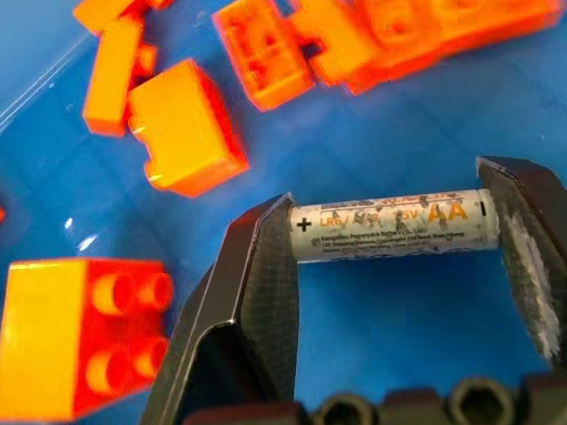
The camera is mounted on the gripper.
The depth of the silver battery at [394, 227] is 9cm.
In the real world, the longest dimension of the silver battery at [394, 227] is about 5cm.
